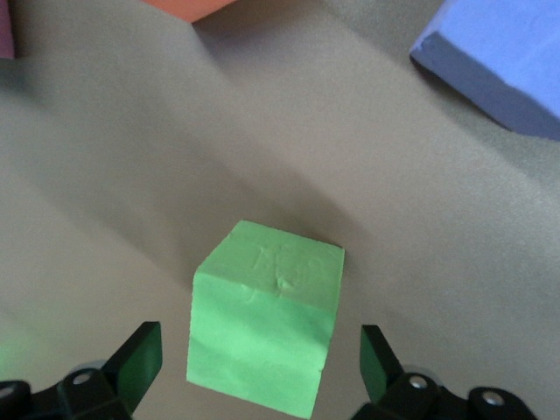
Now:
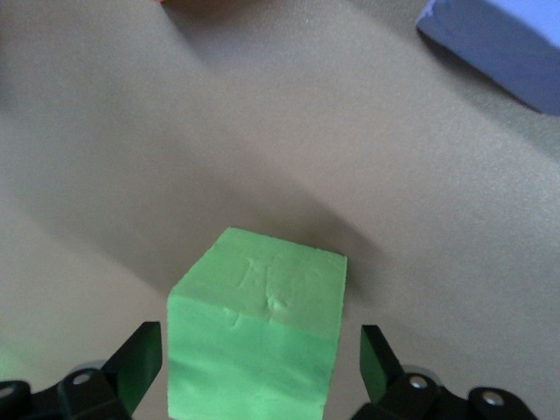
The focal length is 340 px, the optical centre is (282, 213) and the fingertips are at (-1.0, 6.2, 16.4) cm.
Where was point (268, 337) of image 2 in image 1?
[278, 309]
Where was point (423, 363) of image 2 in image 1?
[414, 354]
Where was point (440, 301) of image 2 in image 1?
[424, 290]
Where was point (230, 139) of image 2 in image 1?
[246, 142]
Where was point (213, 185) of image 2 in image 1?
[228, 182]
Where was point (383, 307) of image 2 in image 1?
[374, 294]
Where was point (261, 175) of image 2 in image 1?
[271, 175]
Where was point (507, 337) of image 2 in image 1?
[480, 323]
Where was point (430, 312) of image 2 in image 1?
[415, 300]
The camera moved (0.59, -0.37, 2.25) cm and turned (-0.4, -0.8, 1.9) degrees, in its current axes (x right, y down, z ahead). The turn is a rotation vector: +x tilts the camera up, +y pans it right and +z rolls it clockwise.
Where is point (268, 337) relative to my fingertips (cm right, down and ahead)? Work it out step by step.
Same point in image 1: (278, 309)
Lens distortion: small
Without the rotation = (278, 309) rotated by (0.4, 0.8, -1.9) degrees = (286, 306)
Parallax in y = 306 - 337 = -31 px
Pixels from centre = 306 - 213 = 93 px
Depth = (focal length * move down - pixels from centre * move ahead) / parallax = (340 * (-0.37) - 93 * 2.25) / (-31) = (-125.8 - 209.25) / (-31) = -335.05 / (-31) = 10.8 cm
Right of the camera = (x - centre x) * depth / focal length = (268 - 282) * 10.8 / 340 = -0.4 cm
Down from the camera = (y - centre y) * depth / focal length = (337 - 213) * 10.8 / 340 = 3.9 cm
Offset = (right, down, depth) - fingertips = (-0.4, 3.9, 10.8) - (-1.0, 6.2, 16.4) = (0.6, -2.3, -5.6) cm
Would closing now pinch that exact spot? no
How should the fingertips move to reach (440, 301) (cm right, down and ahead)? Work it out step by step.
Same point in image 1: (424, 290)
Lens distortion: small
Without the rotation = (424, 290) rotated by (0.4, 0.8, -1.9) degrees = (432, 283)
Parallax in y = 283 - 301 = -18 px
Pixels from centre = 283 - 213 = 70 px
Depth = (focal length * move down - pixels from centre * move ahead) / parallax = (340 * (-0.37) - 70 * 2.25) / (-18) = (-125.8 - 157.5) / (-18) = -283.3 / (-18) = 15.7 cm
Right of the camera = (x - centre x) * depth / focal length = (440 - 282) * 15.7 / 340 = 7.3 cm
Down from the camera = (y - centre y) * depth / focal length = (301 - 213) * 15.7 / 340 = 4.1 cm
Offset = (right, down, depth) - fingertips = (7.3, 4.1, 15.7) - (-1.0, 6.2, 16.4) = (8.3, -2.1, -0.7) cm
Would closing now pinch that exact spot? no
